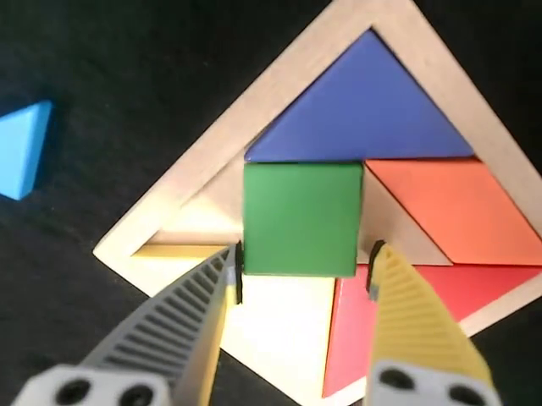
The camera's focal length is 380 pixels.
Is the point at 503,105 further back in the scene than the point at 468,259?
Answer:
no
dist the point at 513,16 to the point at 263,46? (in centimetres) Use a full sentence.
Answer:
Between the point at 513,16 and the point at 263,46, the distance is 6.6 centimeters.
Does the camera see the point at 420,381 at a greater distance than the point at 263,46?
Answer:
no
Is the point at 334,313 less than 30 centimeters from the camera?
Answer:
yes
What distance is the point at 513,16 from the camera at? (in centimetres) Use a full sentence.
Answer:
The point at 513,16 is at a depth of 10.0 centimeters.
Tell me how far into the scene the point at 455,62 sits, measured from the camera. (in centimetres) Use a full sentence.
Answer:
The depth of the point at 455,62 is 10.5 centimeters.
